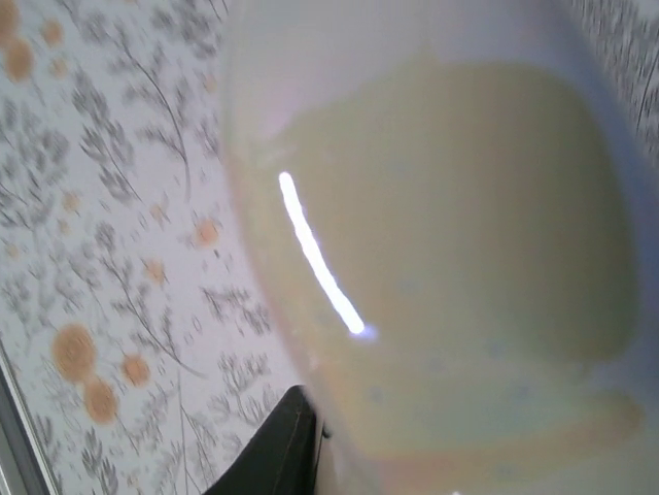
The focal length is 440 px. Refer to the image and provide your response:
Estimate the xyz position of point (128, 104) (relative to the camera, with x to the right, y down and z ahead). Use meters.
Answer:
(-0.135, -0.096, 0.302)

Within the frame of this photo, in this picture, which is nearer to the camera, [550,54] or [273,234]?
[550,54]

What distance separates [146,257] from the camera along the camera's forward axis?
295mm

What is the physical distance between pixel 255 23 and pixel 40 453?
0.334 metres

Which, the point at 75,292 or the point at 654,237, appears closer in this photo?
the point at 654,237

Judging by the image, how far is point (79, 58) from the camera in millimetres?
317

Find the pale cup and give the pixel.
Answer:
(441, 259)

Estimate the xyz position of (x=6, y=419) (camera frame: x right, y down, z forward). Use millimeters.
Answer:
(-242, 129, 335)

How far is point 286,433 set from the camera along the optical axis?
69 millimetres

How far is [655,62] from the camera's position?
0.651ft

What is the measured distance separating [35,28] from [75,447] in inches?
12.03

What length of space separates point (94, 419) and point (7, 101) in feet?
0.806

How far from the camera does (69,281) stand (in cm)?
31.8

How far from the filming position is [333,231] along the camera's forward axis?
0.224 metres

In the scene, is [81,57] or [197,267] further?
[81,57]

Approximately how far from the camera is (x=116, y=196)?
0.304m

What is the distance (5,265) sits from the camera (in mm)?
340

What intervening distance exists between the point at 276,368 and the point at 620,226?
19.2 cm
